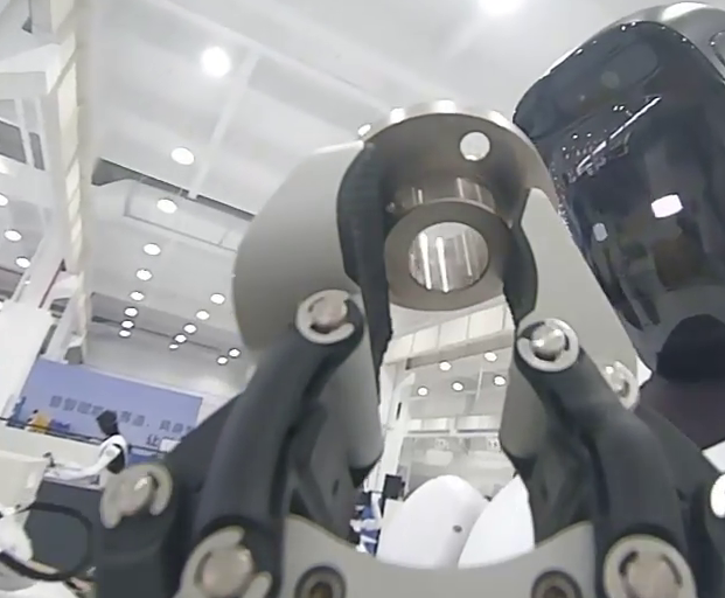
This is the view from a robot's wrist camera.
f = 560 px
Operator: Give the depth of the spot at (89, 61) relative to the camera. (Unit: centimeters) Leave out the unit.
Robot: 648
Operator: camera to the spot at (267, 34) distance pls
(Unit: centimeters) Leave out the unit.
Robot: 571
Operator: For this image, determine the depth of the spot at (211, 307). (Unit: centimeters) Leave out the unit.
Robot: 862
